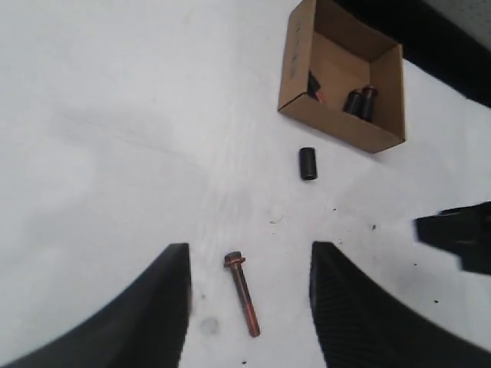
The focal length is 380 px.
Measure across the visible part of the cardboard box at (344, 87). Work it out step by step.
Real size: about 16.1 cm
Opposite edges: (339, 138), (353, 15)
Size in the image = sqrt((353 - 339)^2 + (138 - 15)^2) = 124 px
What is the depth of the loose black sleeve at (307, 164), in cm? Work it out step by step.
Real size: about 3.6 cm
Opposite edges: (306, 147), (309, 180)
Size in the image = sqrt((309 - 306)^2 + (180 - 147)^2) = 33 px
Distance = focal length * real size / size in the image = 380 * 3.6 / 33 = 41.5 cm
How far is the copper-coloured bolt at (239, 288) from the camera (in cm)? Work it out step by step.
Real size: about 6.9 cm
Opposite edges: (232, 252), (248, 332)
Size in the image = sqrt((248 - 232)^2 + (332 - 252)^2) = 82 px
Distance = focal length * real size / size in the image = 380 * 6.9 / 82 = 32.0 cm
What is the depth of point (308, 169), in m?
0.404
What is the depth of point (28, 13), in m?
0.323
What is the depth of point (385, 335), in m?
0.069
